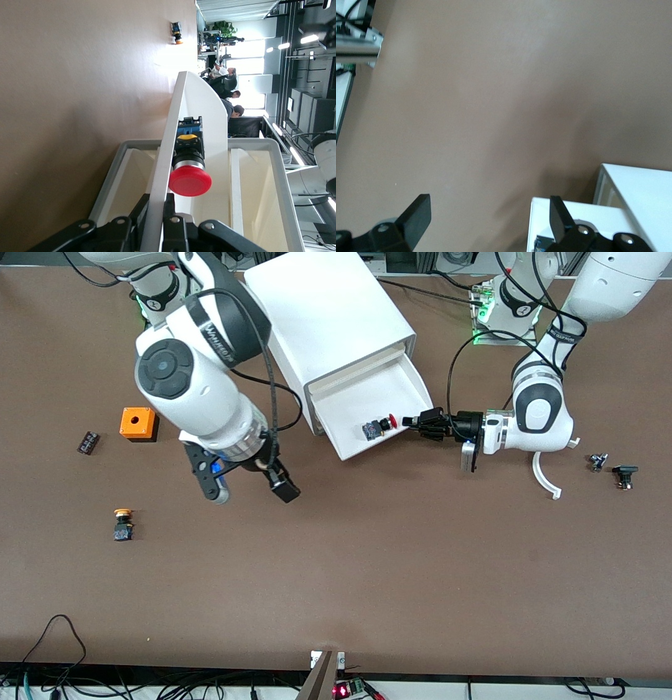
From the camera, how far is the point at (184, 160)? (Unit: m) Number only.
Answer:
0.191
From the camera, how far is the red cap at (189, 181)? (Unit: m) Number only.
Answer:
0.183
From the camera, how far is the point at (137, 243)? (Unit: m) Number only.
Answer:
0.120
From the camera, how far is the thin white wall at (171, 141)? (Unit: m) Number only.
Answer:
0.184
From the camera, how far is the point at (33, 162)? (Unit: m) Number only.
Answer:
0.222
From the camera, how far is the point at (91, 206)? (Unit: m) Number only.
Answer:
0.323
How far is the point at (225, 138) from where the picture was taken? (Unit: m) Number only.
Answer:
0.347
